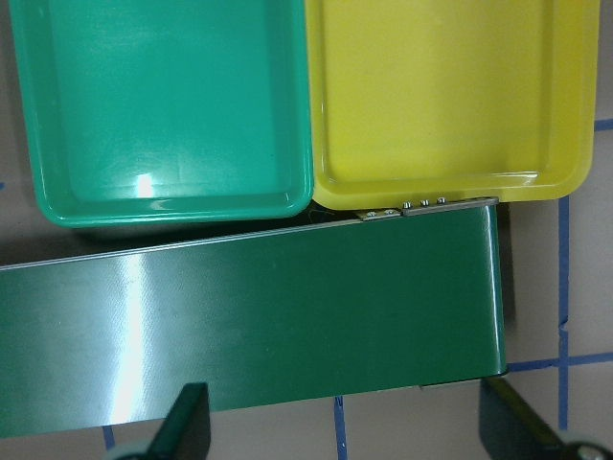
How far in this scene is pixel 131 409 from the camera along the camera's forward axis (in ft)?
1.281

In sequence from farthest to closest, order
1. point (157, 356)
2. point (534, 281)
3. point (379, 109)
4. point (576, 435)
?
point (576, 435)
point (534, 281)
point (379, 109)
point (157, 356)

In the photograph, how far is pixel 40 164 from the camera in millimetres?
399

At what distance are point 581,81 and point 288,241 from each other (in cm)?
29.3

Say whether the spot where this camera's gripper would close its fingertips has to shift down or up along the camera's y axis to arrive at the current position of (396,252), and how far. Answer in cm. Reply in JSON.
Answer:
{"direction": "up", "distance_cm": 3.9}

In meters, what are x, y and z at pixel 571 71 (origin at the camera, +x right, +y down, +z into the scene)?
(0.235, -0.142, 0.397)

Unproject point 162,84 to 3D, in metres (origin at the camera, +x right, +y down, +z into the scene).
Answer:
(-0.134, -0.133, 0.408)

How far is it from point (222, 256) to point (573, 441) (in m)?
0.440

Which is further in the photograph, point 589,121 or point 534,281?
point 534,281

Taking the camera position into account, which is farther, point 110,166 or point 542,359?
point 542,359

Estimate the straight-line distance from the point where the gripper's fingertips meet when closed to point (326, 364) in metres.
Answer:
0.234

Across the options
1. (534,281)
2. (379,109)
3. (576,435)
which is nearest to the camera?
(379,109)

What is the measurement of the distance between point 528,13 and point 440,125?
0.125m

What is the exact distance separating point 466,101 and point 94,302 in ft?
1.240

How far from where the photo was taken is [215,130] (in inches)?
16.34

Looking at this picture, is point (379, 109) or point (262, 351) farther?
point (379, 109)

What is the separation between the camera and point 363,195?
0.403m

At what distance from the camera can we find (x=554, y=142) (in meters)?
0.417

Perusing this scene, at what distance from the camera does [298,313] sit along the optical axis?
0.379 m

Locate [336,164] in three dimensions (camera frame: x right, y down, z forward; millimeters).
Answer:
(27, -63, 425)

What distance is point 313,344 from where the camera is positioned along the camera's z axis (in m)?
0.383

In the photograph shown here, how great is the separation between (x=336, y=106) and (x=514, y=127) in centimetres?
17.0

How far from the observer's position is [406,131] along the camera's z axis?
421 mm

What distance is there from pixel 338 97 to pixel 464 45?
0.124m

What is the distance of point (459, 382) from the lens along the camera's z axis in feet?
1.283

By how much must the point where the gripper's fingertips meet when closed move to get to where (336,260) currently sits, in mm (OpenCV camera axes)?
(12, -33, 212)

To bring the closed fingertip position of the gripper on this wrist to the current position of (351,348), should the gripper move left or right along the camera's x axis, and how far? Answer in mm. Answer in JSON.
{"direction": "right", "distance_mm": 26}
